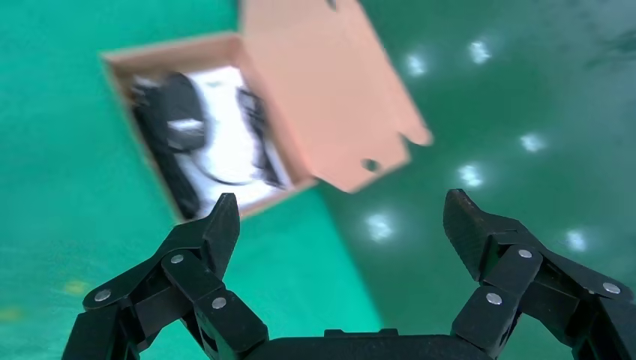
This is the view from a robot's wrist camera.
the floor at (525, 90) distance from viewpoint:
84.9 centimeters
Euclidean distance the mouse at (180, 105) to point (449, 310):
54.6 centimeters
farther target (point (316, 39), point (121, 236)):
point (316, 39)
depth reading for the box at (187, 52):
45.0 centimeters
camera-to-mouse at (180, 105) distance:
43.1 centimeters
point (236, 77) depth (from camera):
50.5 centimeters
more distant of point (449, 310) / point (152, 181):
point (449, 310)
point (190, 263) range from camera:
9.7 centimeters
